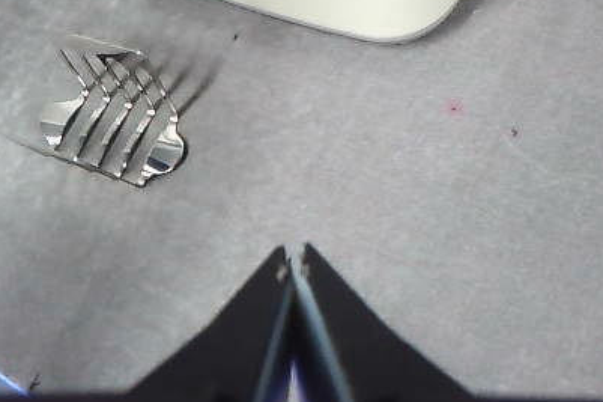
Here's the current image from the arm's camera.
[request] Left or right: which way must the jaws travel to line up with the rack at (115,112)? Tell me briefly.
[reply] Measured against the claw, the rack lies left.
[request] How deep is the rack relative to the fingertips, in the gripper's pointing direction? Measure in m. Answer in a sentence.
[reply] The along-axis distance from the fingertips to the rack works out to 0.333 m.
